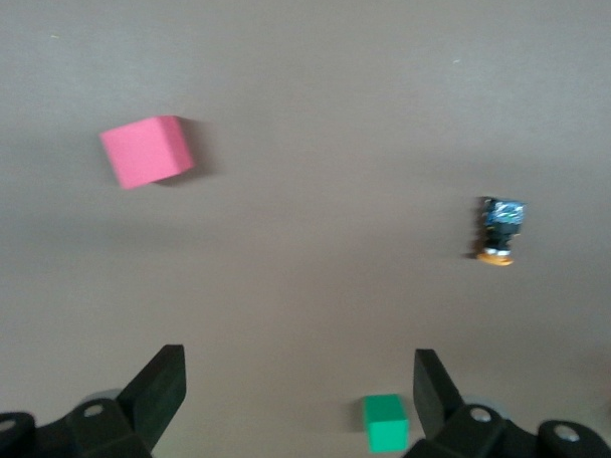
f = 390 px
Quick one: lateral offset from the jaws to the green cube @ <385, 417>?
For the green cube @ <385, 417>: 89 millimetres to the right.

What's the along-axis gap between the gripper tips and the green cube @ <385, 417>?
327 millimetres forward.

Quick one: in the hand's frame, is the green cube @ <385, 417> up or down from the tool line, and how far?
The up/down move of the end effector in its own frame that lines it up with the green cube @ <385, 417> is 222 millimetres down.

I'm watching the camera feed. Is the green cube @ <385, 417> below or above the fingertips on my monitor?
The green cube @ <385, 417> appears below the fingertips in the 2D image.

